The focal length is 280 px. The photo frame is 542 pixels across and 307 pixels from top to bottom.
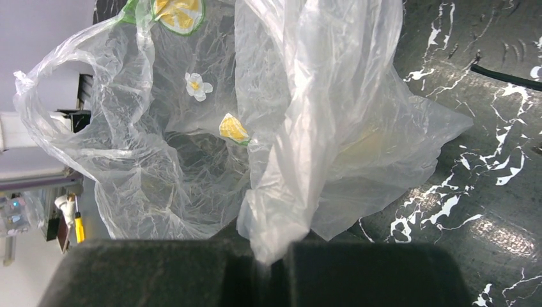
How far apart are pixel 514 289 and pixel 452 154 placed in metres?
0.137

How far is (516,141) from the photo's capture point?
251mm

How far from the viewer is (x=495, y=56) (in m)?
0.255

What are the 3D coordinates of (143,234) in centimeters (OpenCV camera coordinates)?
(-9.6, 5.9, 20.7)

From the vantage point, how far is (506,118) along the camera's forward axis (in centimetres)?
25.3

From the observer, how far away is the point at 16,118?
42.0 centimetres

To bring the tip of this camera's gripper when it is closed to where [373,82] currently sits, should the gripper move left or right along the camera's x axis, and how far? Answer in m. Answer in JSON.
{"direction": "right", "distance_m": 0.040}

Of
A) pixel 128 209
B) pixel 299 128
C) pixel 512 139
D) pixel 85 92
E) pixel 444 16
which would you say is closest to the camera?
pixel 299 128

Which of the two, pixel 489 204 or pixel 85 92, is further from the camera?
pixel 85 92

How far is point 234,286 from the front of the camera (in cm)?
4.3

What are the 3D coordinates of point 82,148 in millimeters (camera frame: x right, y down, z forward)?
(-161, -7, 235)

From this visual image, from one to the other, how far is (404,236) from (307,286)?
32.6 cm

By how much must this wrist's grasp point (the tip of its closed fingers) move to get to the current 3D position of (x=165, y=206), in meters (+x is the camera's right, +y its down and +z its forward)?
(-0.088, 0.024, 0.087)

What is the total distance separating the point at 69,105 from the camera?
2.469 ft

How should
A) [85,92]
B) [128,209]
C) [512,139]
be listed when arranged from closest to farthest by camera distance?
[128,209] < [512,139] < [85,92]

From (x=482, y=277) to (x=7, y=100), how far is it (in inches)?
37.31

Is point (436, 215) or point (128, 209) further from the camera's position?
point (436, 215)

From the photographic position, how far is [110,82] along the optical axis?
26.3 centimetres

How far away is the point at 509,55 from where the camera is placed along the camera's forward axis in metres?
0.249

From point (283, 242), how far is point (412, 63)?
0.291m

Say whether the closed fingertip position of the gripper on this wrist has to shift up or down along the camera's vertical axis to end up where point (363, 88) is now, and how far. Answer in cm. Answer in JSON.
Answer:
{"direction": "up", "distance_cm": 4.4}

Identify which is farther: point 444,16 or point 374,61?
point 444,16

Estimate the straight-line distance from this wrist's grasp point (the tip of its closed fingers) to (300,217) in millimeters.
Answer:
65

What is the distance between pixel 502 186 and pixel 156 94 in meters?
0.353

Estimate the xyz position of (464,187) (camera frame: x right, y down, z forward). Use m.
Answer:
(0.194, 0.031, 0.276)

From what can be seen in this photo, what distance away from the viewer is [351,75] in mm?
99

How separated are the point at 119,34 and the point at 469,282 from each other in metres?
0.429
